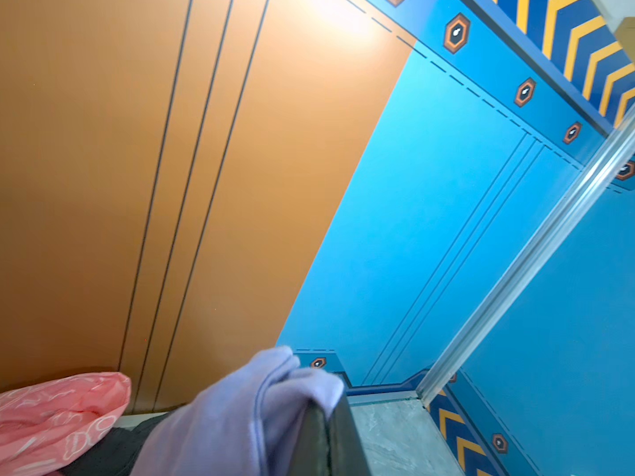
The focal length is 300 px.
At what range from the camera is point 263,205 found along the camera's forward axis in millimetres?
469

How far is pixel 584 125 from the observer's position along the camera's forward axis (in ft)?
1.988

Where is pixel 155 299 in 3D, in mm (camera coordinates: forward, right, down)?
(499, -262, 94)

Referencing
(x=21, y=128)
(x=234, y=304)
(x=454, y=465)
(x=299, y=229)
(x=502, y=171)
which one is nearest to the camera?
(x=21, y=128)

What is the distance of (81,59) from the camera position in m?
0.319

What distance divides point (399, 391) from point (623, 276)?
636 mm

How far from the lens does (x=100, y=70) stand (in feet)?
1.078

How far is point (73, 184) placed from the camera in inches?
14.86

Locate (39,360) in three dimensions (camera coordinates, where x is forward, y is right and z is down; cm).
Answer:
(48.9, -43.5, 18.1)

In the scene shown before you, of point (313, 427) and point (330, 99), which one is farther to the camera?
point (330, 99)

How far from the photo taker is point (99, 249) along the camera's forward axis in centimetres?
43.0

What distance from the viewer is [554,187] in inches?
26.96

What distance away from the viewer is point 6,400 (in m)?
0.450

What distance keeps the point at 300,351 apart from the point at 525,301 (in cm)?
61.0

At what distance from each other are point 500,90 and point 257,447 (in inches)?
23.71

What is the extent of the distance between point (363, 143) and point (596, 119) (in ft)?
1.804

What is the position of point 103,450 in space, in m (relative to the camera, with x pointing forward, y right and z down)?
(0.497, -0.342, 0.320)

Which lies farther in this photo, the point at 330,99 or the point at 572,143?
the point at 572,143

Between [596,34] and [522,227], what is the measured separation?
38.6 centimetres

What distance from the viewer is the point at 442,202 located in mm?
596

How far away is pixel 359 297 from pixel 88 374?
1.626ft

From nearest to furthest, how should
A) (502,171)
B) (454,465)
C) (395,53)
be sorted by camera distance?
(395,53), (502,171), (454,465)

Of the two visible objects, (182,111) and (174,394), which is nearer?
(182,111)
